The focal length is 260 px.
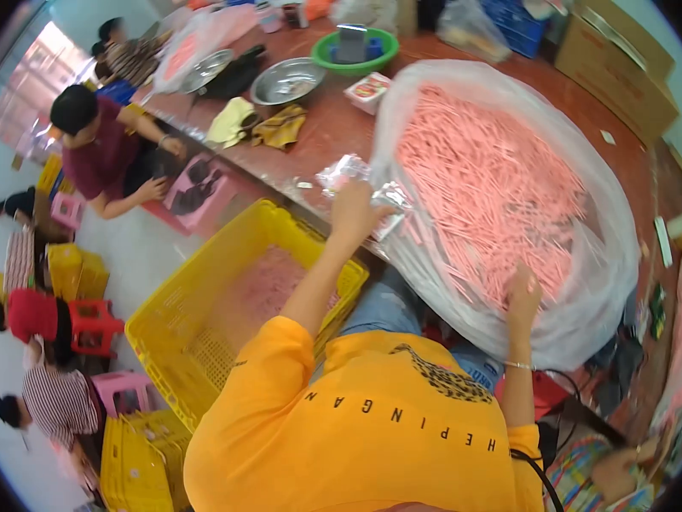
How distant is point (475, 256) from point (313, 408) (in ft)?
1.255

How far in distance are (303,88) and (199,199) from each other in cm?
56.0

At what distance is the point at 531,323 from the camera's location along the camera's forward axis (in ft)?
1.092

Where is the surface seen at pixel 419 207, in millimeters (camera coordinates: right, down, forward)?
(152, -94, 483)

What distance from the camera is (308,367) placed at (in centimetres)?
37.2

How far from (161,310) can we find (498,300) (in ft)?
2.680

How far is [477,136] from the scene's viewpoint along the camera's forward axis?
0.430 meters

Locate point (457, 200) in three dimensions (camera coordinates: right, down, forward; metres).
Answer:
(0.225, -0.108, 0.463)

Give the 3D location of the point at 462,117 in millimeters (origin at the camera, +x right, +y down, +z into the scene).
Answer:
(240, -275, 426)

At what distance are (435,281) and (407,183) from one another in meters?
0.196

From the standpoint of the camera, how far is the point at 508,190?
442 millimetres

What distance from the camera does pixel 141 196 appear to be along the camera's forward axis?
84.0cm

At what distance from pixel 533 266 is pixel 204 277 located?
87.3cm

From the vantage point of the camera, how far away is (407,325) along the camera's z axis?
1.902ft

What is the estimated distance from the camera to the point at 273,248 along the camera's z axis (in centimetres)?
88.1

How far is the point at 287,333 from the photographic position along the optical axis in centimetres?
36.2

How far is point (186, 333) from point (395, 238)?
0.774 m

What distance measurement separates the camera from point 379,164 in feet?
1.656
